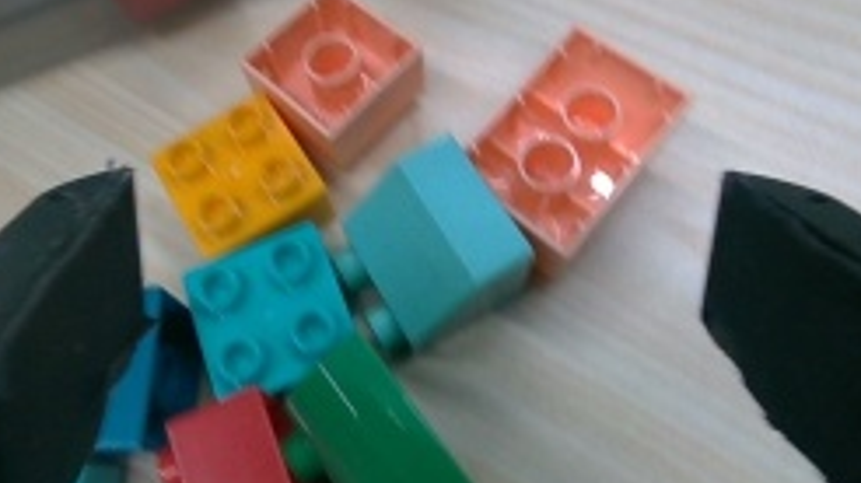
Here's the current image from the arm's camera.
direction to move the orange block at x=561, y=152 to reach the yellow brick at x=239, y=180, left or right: left
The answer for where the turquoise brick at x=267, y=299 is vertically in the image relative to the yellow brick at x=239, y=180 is down.
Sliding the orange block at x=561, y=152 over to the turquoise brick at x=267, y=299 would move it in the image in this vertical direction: down.
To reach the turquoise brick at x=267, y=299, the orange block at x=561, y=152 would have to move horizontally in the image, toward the left.
